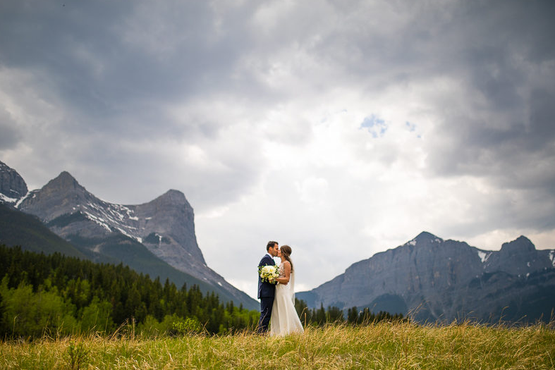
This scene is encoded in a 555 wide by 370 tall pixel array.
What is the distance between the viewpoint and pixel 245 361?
23.7ft

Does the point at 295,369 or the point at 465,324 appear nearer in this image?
the point at 295,369

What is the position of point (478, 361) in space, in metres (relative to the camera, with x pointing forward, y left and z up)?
(7.53, -4.07, -3.60)

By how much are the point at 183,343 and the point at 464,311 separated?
31.1 feet

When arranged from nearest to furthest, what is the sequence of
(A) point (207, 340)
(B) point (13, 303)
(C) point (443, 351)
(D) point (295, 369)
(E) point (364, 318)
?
(D) point (295, 369), (C) point (443, 351), (A) point (207, 340), (E) point (364, 318), (B) point (13, 303)

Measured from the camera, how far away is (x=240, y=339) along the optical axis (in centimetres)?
1008

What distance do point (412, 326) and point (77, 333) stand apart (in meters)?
10.8

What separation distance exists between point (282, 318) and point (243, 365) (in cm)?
658

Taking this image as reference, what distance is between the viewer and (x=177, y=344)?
31.9 ft

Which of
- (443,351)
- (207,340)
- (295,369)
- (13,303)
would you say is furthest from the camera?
(13,303)

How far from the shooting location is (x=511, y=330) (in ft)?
38.1

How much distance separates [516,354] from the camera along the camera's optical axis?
25.8 feet

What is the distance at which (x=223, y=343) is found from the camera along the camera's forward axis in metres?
9.51

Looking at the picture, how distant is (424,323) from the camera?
13.2 metres

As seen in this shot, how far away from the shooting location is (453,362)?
7.41 metres

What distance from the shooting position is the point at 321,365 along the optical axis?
6936 mm

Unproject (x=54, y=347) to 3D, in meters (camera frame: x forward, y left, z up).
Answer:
(9.22, 5.45, -4.01)

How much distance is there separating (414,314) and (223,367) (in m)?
8.19

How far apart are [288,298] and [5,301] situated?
85479 millimetres

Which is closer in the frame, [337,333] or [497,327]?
[337,333]

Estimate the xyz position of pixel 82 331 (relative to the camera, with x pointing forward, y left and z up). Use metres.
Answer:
(11.32, 5.87, -4.43)

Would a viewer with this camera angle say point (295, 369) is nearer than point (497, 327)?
Yes

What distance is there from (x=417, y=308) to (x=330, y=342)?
3.09 metres
